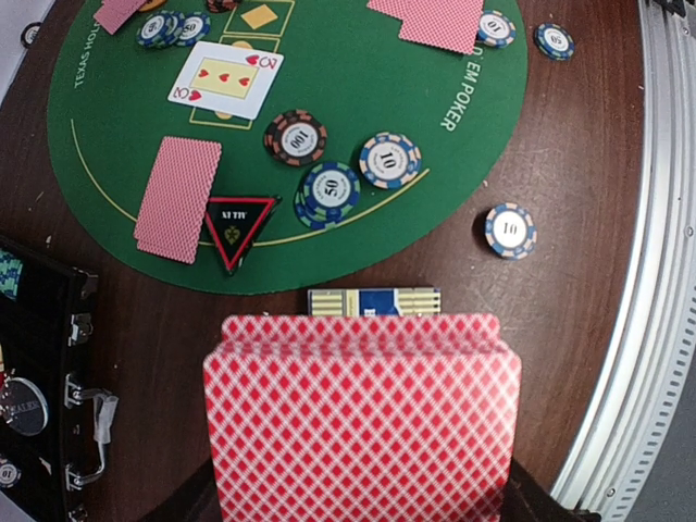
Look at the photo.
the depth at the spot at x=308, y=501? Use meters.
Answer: 0.065 m.
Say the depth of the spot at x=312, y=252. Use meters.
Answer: 0.264 m.
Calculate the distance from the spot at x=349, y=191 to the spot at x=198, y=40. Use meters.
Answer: 0.204 m.
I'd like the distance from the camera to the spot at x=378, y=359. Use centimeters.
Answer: 6.6 cm.
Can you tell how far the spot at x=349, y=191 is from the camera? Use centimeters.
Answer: 25.4 cm.
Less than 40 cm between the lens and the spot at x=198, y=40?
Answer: Yes.
